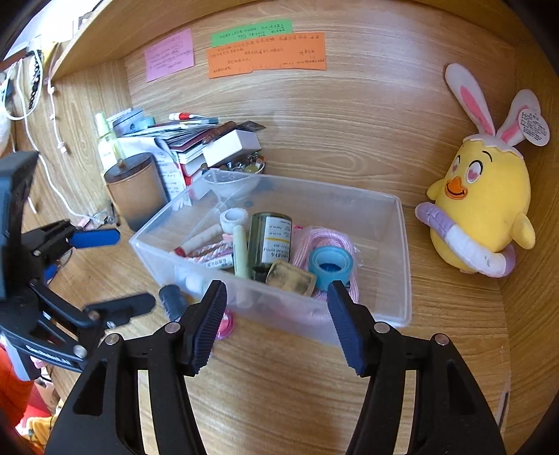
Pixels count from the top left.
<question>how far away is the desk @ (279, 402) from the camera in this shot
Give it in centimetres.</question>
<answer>13.9</answer>
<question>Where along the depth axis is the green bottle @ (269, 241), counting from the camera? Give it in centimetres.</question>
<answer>19.3</answer>
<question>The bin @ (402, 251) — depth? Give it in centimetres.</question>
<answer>16.0</answer>
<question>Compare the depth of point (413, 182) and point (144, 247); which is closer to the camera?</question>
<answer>point (144, 247)</answer>
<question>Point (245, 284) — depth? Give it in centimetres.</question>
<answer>14.9</answer>
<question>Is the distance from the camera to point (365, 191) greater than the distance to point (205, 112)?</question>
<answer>no</answer>
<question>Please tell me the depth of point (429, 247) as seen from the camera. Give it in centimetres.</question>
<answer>25.4</answer>
